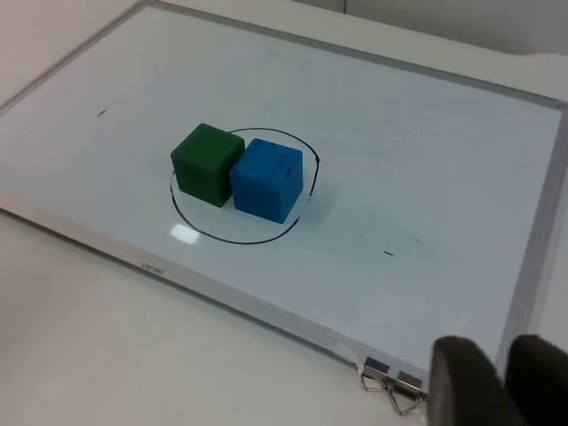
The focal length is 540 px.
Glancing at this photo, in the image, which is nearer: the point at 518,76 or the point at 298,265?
the point at 298,265

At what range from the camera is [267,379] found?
1.319 feet

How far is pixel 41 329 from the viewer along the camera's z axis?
0.43 m

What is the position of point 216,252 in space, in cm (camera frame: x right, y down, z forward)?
(-5.9, 2.1, 47.4)

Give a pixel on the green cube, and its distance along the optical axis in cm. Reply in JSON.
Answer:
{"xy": [207, 164], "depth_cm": 47.3}

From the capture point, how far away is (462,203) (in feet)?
1.66

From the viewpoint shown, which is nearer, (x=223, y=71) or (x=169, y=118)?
(x=169, y=118)

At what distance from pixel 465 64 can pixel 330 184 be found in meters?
0.27

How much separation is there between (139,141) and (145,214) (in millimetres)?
107

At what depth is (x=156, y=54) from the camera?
680mm

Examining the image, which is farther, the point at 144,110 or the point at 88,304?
the point at 144,110

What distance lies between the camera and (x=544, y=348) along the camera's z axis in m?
0.11

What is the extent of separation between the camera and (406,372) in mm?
396

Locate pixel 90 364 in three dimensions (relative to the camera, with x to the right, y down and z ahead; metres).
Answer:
(-0.145, 0.103, 0.413)

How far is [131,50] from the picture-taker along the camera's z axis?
0.69 metres

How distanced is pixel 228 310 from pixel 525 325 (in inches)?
9.21

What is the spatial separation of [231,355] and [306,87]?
34.4 cm

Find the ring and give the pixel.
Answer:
[232,237]

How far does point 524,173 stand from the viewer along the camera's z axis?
53.0cm
